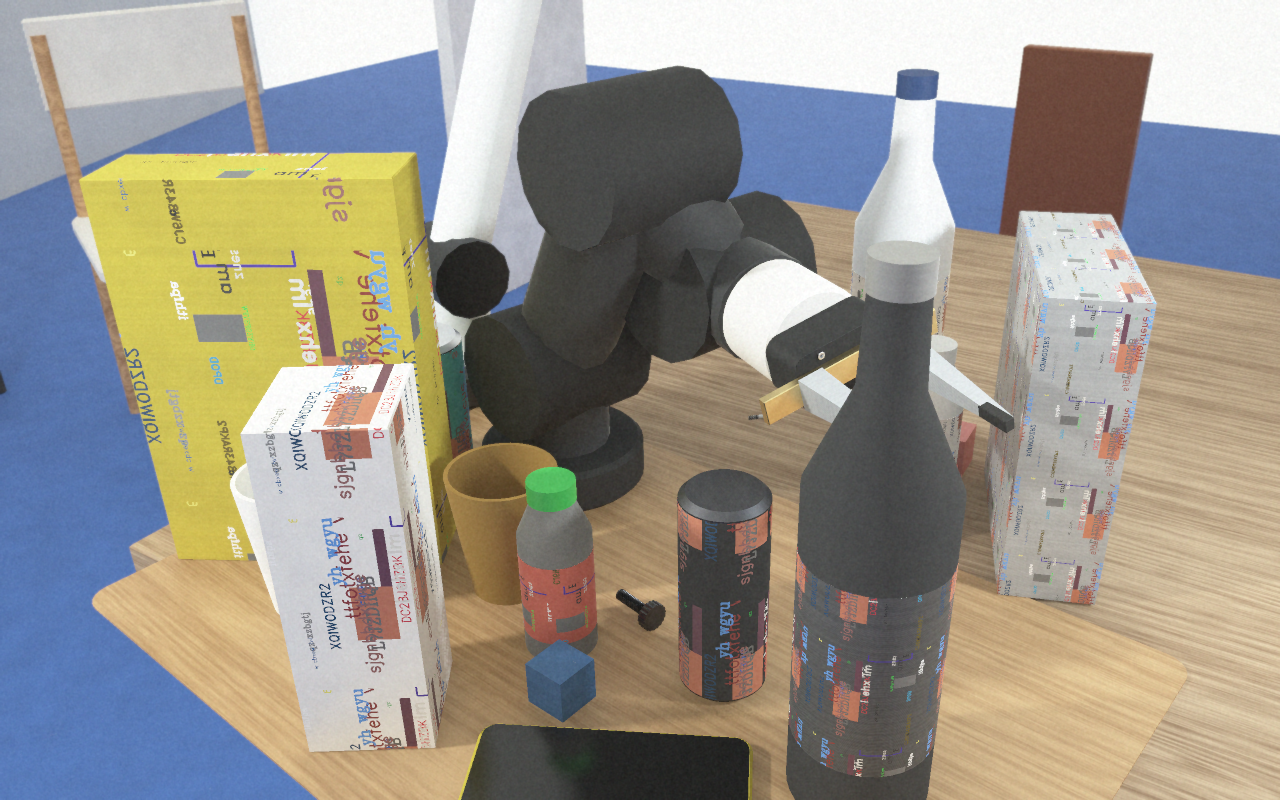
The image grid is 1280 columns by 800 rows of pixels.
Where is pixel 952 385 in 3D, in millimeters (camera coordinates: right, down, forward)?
(171, -8, 603)

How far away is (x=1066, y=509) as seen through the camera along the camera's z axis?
2.291 ft

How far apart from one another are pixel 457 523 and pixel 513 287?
7.955 feet

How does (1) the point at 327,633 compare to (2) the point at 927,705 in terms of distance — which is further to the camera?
(1) the point at 327,633

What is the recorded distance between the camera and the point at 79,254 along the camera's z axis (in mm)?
3472

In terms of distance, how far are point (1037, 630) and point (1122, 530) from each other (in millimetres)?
149

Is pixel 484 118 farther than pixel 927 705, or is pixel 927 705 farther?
pixel 484 118

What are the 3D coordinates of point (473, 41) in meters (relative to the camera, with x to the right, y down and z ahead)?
(-0.137, -0.294, 0.905)

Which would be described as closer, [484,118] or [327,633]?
[327,633]

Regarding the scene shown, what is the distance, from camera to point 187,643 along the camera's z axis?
71.4cm

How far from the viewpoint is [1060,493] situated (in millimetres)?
694

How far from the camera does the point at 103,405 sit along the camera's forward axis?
253.0 centimetres

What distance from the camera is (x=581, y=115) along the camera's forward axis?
64.2cm

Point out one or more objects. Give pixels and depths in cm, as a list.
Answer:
- block [561, 680]: 63.2 cm
- box [353, 553]: 56.4 cm

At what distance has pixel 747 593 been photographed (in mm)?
616

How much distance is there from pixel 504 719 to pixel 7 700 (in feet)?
4.481

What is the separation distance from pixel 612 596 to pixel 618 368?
6.88 inches

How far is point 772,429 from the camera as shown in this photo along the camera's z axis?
952 mm
